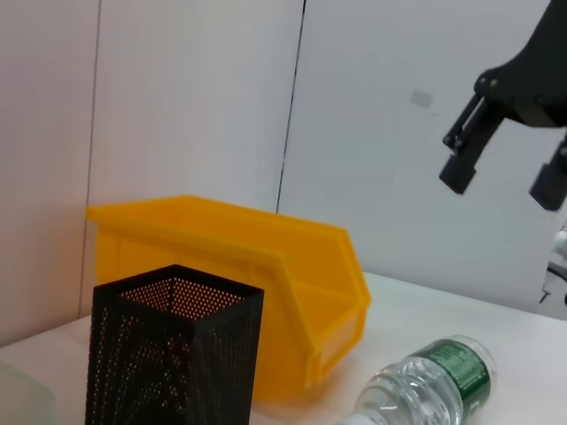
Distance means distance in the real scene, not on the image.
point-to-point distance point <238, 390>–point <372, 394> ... 9.2 centimeters.
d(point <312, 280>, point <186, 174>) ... 22.5 centimeters.
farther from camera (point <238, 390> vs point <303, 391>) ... Point <303, 391>.
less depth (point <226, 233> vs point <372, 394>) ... Point <372, 394>.
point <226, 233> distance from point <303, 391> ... 17.4 centimeters.
